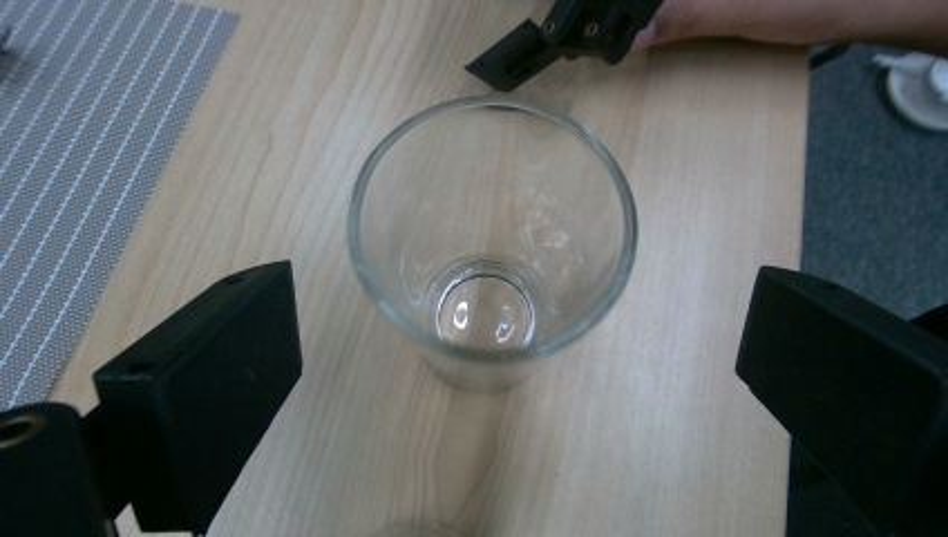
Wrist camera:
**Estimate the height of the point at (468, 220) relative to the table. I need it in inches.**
around 1.7 inches

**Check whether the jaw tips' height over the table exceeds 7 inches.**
no

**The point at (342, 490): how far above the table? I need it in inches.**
around 0.0 inches

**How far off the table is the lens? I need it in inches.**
around 8.3 inches

